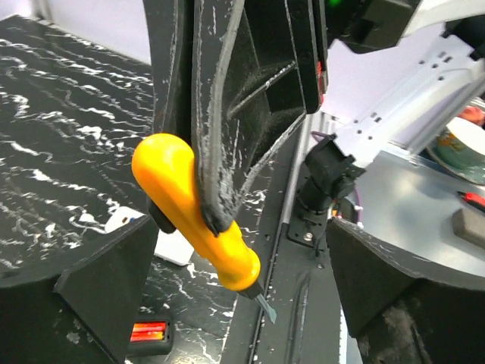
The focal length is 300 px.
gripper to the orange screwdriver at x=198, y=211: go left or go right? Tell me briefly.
To bring the tool in line with the orange screwdriver at x=198, y=211, nudge it left.
